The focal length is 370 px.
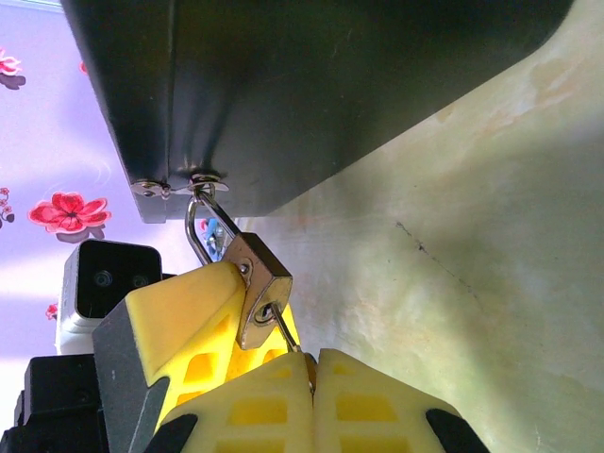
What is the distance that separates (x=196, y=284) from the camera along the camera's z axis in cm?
11.6

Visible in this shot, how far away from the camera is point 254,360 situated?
0.123 metres

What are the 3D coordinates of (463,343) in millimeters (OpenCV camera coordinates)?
(42, 31, 97)

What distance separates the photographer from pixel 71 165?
633 millimetres

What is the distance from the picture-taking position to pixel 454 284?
0.328 ft

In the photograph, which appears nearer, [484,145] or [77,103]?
[484,145]

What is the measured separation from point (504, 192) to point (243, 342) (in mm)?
85

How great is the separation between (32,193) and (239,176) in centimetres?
62.7

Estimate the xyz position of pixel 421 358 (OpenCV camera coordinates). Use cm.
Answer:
(3.6, 4.1, 11.4)

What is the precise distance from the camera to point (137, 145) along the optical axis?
10.6 cm

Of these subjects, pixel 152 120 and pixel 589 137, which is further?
pixel 152 120

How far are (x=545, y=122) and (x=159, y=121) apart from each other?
0.088 meters

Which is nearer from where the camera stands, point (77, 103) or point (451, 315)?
point (451, 315)

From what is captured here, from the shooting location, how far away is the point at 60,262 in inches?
24.12

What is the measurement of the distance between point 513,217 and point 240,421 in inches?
2.87

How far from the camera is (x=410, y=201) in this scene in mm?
117

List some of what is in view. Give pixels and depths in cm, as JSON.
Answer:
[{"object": "brass padlock", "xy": [260, 283], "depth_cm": 11.1}, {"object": "thin key", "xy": [286, 332], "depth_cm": 11.9}]

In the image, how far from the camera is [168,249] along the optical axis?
67.3cm
